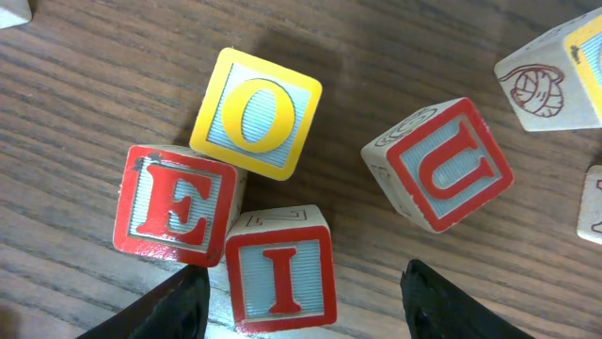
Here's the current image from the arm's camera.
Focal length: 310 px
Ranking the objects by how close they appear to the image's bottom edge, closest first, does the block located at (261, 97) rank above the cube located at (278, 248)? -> No.
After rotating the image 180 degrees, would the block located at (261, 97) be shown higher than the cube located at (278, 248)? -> No.
